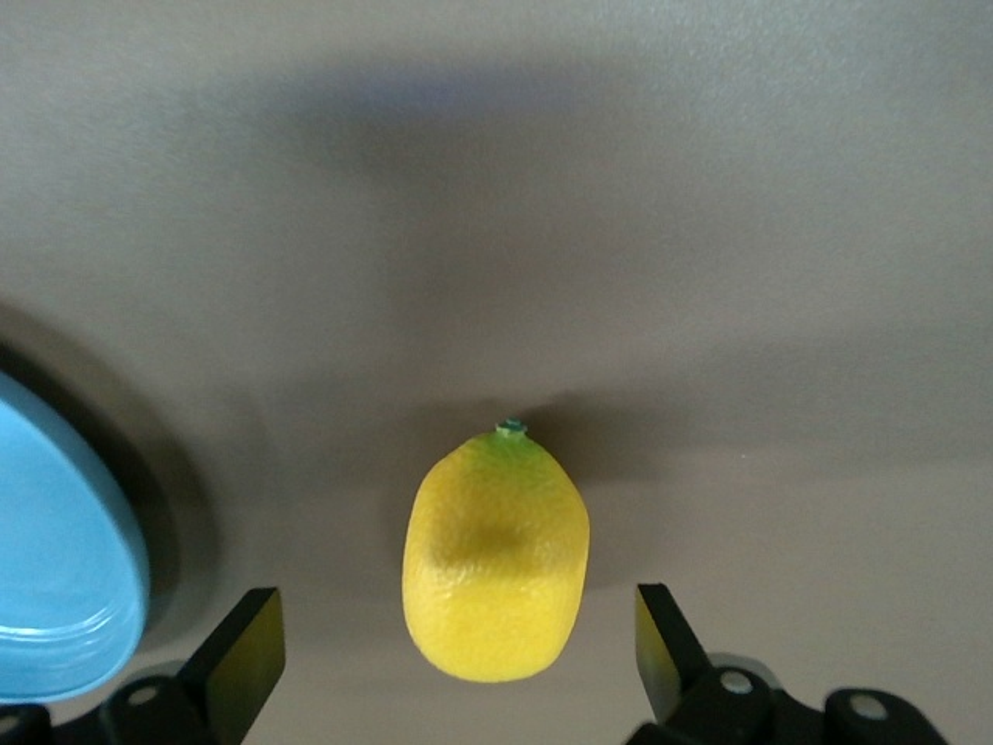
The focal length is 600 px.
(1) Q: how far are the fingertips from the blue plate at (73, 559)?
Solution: 20.3 centimetres away.
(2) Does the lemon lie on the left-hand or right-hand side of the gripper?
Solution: Right, no doubt.
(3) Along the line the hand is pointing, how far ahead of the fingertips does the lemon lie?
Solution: About 1.5 centimetres, forward only.
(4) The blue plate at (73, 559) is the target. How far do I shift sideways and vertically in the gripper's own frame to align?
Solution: Move 17.6 centimetres left and 3.3 centimetres down.
